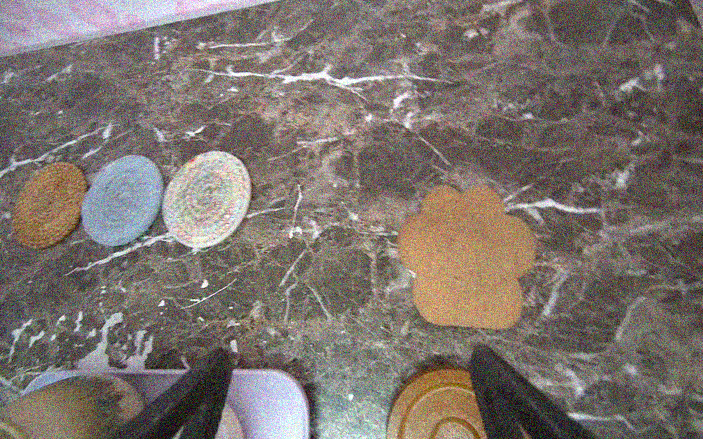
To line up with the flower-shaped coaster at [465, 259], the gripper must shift right.
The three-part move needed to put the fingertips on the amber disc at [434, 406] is 7.1 centimetres right, 13.1 centimetres down and 5.3 centimetres forward.
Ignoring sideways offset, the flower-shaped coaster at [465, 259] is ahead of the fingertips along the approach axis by 12.2 centimetres.
